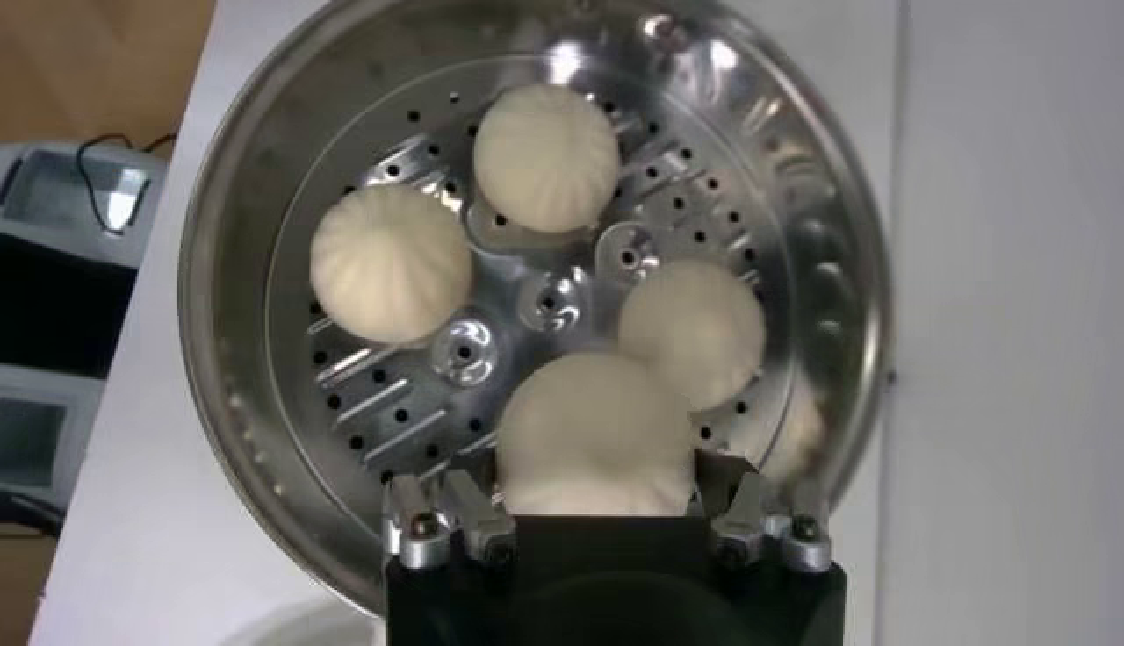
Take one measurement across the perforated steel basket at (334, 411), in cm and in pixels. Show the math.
Physical size ≈ 29.4 cm
Edges: (184, 350), (863, 181)
Apparent size = sqrt((863 - 184)^2 + (350 - 181)^2) = 700 px
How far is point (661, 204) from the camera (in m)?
0.322
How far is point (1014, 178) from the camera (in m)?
0.541
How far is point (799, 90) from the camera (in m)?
0.274
